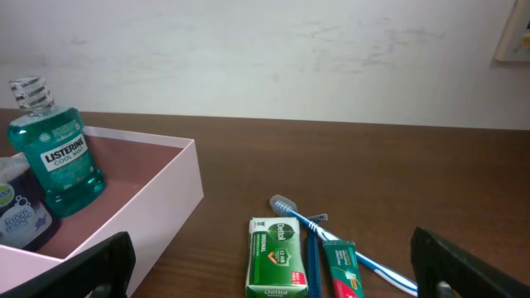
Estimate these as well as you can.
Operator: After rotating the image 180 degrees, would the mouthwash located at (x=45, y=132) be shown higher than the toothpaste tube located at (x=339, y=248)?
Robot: no
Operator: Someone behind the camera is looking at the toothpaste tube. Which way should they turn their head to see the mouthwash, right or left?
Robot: left
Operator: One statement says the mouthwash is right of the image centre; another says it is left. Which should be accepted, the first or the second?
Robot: the second
